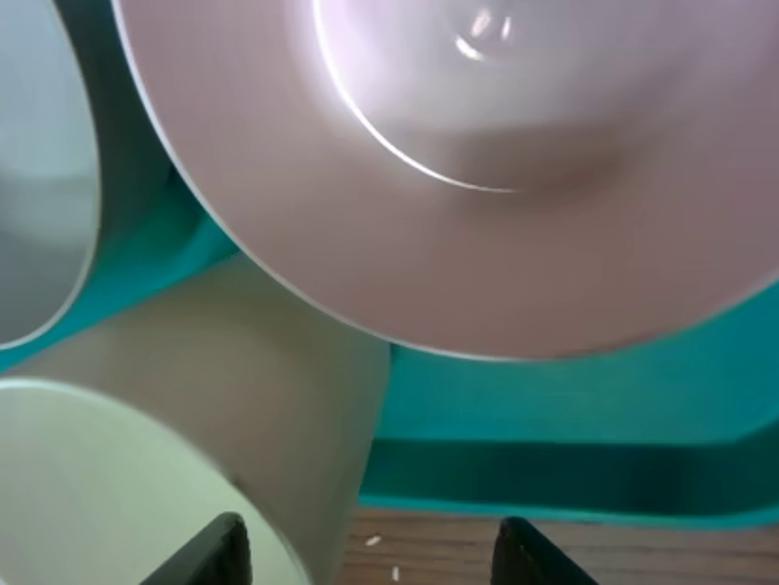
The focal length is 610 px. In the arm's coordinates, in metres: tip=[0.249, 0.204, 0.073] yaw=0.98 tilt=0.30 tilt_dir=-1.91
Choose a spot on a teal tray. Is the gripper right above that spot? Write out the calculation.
Teal tray: at (723, 427)
Going straight down, the gripper lands at: (453, 321)
Offset right in the image ≈ 0.070 m
Offset up in the image ≈ -0.019 m
Image right, in the arm's axes = (cos(yaw), sin(yaw)) = (cos(0.98), sin(0.98)) = (0.557, 0.830)
Image up, in the arm's axes = (-sin(yaw), cos(yaw)) = (-0.830, 0.557)
Move = offset right × image right + offset up × image up = 0.070 × (0.557, 0.830) + (-0.019) × (-0.830, 0.557) = (0.055, 0.048) m
Goal = tip + move = (0.249, 0.204) + (0.055, 0.048) = (0.304, 0.252) m
Length of the move = √(0.055² + 0.048²) = 0.073 m
Lined up (within 0.02 m)? 0.073 ≥ 0.02, so no
